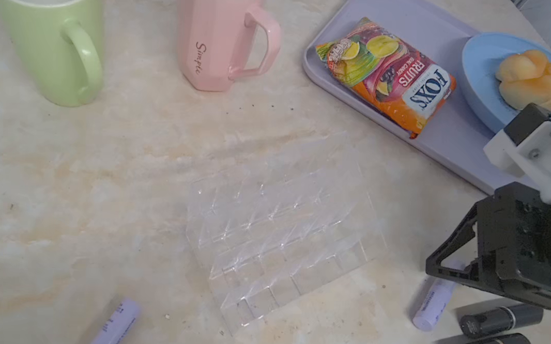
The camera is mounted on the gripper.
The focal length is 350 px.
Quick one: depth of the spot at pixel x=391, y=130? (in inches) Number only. 17.0
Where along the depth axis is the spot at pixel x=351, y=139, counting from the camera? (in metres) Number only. 0.418
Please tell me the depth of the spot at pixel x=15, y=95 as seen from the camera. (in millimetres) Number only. 306
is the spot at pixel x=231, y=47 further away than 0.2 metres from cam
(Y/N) Y.
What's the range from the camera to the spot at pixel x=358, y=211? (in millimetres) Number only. 362
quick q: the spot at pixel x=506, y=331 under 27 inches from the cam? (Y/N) Y.
